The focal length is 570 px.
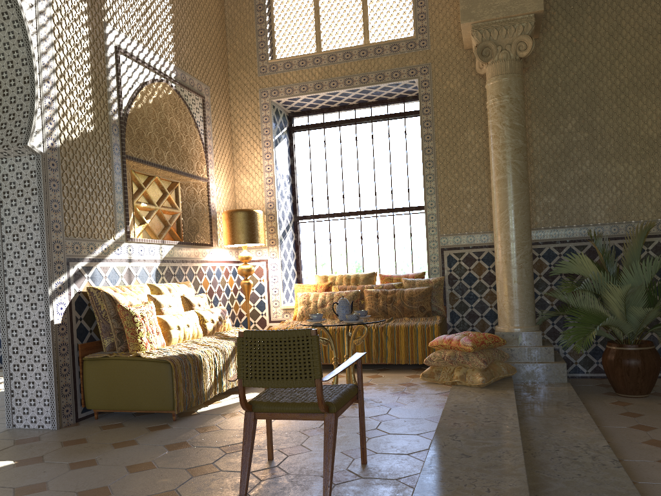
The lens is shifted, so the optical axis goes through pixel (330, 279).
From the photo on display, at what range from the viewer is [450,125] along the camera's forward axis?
10.0 m

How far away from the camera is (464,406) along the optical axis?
257 inches

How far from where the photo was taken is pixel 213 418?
657 cm

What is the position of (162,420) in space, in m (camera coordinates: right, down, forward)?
(-1.95, 1.62, 6.62)

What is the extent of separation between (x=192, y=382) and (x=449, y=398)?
3085mm

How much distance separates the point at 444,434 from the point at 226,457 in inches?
80.6

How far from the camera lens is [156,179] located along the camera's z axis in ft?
29.8

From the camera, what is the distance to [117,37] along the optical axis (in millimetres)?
7837

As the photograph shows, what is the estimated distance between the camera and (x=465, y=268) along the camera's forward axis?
10.0 m

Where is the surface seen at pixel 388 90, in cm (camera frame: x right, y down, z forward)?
(108, -355, 1070)

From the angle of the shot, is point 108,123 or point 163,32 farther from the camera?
point 163,32

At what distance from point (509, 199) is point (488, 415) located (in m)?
4.05

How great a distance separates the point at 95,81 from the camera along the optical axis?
738 cm

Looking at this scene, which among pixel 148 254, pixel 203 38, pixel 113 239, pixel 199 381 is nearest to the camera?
pixel 199 381

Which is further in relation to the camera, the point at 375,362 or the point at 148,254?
the point at 375,362

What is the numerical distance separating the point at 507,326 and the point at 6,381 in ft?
22.8

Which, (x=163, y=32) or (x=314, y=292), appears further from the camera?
(x=314, y=292)

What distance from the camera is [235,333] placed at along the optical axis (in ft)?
28.6

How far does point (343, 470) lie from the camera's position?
462cm

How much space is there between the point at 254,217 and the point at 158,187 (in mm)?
1709

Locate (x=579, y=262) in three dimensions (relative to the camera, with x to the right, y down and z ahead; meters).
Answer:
(3.67, -0.26, 8.43)

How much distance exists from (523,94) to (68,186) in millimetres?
6770

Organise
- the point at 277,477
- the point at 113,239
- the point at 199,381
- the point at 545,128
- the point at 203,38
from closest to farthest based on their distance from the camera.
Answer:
the point at 277,477 < the point at 199,381 < the point at 113,239 < the point at 545,128 < the point at 203,38
